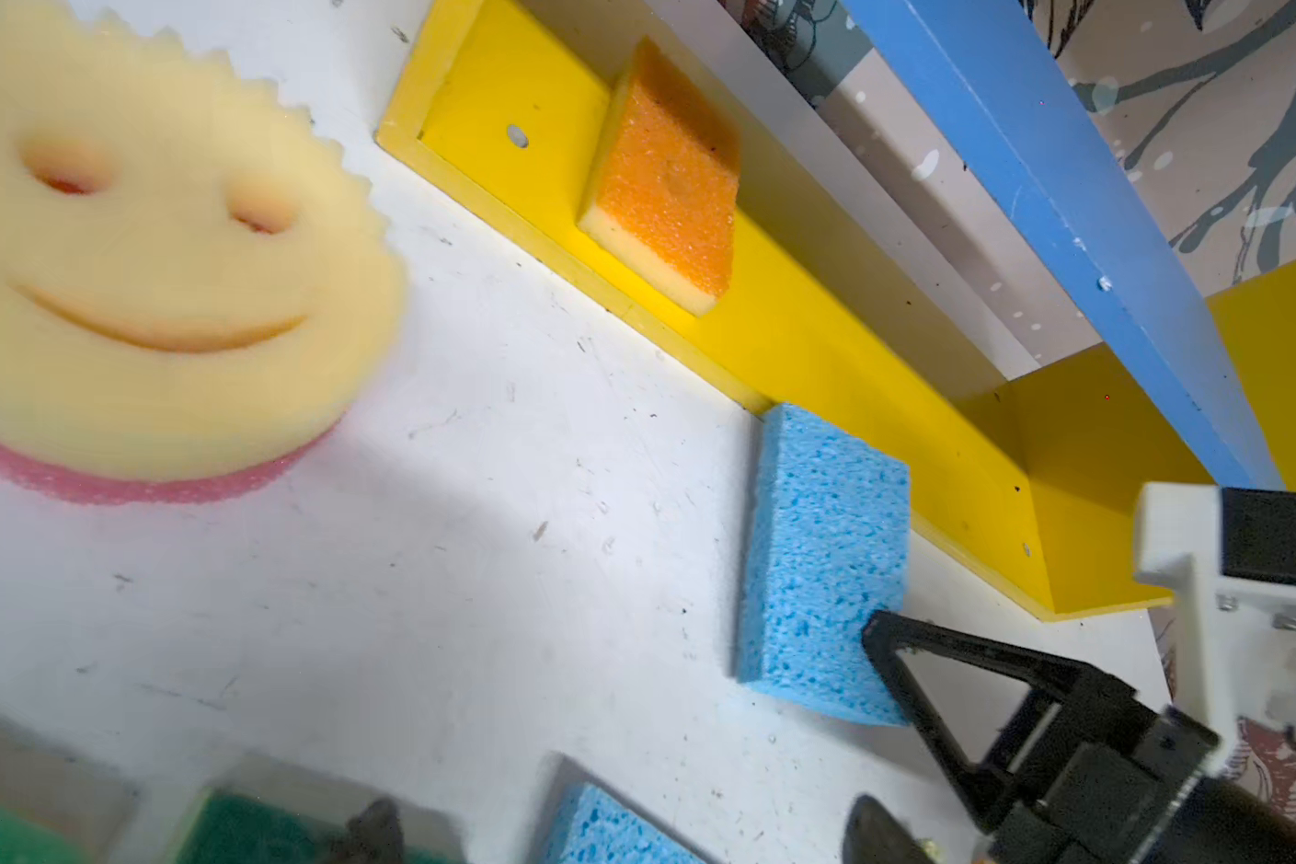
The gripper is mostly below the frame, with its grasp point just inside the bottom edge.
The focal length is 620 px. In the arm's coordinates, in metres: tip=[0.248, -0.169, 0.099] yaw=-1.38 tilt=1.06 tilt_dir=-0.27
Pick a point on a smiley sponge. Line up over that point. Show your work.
Smiley sponge: pixel (105, 247)
Spot straight below the gripper: (391, 810)
Offset right in the picture ~ -0.087 m
Offset up in the picture ~ 0.099 m
Picture right, in the arm's axes = (cos(yaw), sin(yaw)) = (cos(-1.38), sin(-1.38)) = (0.190, -0.982)
Picture up, in the arm's axes = (-sin(yaw), cos(yaw)) = (0.982, 0.190)
Move = offset right * picture right + offset up * picture up = -0.087 * (0.190, -0.982) + 0.099 * (0.982, 0.190) = (0.081, 0.104) m
Goal = tip + move = (0.248, -0.169) + (0.081, 0.104) = (0.329, -0.065) m
Length of the move = sqrt(0.081**2 + 0.104**2) = 0.132 m
Already lined up (within 0.02 m)? 0.132 >= 0.02, so no
